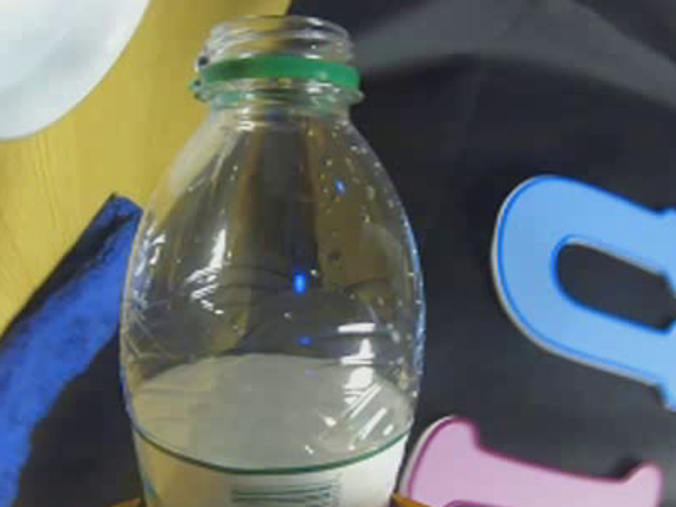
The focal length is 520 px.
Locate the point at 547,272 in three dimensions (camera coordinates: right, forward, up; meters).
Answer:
(0.242, 0.551, -0.015)

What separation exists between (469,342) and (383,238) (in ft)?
1.382

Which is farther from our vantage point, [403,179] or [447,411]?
[403,179]

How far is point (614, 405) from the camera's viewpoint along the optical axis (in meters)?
0.467

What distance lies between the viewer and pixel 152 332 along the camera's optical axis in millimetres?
92

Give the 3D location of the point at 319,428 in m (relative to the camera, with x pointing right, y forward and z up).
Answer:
(-0.003, 0.091, -0.037)

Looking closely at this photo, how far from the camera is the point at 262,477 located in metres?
0.089

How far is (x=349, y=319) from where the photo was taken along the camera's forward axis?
0.093m

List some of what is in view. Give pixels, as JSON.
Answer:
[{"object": "teacup", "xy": [22, 21]}, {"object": "clear water bottle", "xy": [275, 329]}]

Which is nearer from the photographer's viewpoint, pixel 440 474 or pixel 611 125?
pixel 440 474

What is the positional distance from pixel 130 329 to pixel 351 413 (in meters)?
0.048

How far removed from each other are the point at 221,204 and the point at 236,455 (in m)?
0.054

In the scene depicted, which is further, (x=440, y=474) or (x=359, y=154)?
(x=440, y=474)

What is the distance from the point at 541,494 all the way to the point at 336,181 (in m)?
0.445

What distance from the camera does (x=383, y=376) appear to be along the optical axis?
3.83 inches

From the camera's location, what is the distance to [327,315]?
0.092m

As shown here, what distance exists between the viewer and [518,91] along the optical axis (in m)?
0.642

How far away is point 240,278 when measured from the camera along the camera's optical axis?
0.090m
